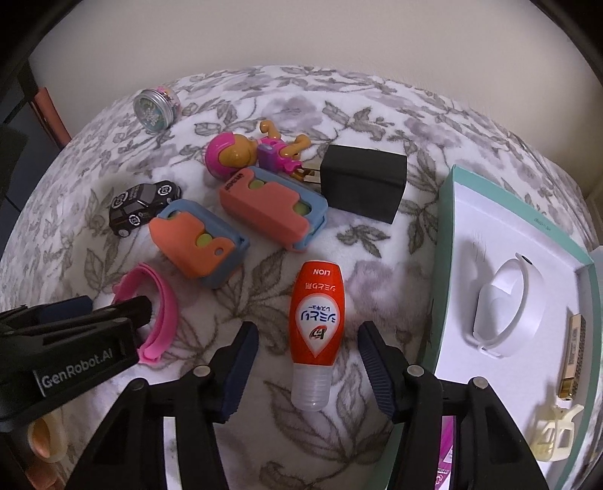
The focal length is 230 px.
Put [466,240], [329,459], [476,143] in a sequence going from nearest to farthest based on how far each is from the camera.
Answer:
[329,459] → [466,240] → [476,143]

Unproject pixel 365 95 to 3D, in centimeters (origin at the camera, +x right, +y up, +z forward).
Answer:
(7.6, 21.7, 23.0)

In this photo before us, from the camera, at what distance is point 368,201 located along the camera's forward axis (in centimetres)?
13.7

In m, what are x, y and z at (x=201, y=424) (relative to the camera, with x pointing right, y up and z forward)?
(-0.029, -0.044, 0.049)

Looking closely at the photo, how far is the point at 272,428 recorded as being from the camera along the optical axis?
102 millimetres

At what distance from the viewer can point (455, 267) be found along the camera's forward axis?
0.435 ft

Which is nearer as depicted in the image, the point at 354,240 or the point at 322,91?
the point at 354,240

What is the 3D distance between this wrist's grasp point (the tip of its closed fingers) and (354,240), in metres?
0.063

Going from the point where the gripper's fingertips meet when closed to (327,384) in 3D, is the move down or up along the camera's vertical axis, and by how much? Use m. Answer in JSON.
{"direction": "down", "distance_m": 0.021}

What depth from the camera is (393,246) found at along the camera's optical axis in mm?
143

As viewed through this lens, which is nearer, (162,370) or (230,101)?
(162,370)

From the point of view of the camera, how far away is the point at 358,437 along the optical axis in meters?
0.098

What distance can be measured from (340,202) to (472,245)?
0.340 ft

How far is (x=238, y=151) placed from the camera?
14.2 cm

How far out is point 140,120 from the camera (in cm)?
20.7

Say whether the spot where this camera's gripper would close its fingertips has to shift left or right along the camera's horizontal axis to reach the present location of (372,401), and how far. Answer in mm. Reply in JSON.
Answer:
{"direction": "right", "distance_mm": 35}

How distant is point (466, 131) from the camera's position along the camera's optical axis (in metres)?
0.206

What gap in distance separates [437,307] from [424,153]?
0.509 ft

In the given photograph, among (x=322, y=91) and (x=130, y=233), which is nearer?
(x=130, y=233)

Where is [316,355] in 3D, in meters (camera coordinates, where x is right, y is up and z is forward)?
(0.005, -0.041, 0.102)

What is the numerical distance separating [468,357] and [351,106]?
264 mm

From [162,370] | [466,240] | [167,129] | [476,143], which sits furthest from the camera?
[167,129]

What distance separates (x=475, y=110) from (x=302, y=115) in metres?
0.303

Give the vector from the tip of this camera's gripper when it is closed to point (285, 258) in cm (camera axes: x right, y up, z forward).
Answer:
(-1.4, 4.1, 1.3)

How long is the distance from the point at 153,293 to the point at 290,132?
7.18 inches

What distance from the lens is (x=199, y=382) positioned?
66 mm

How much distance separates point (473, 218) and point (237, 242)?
17.6 centimetres
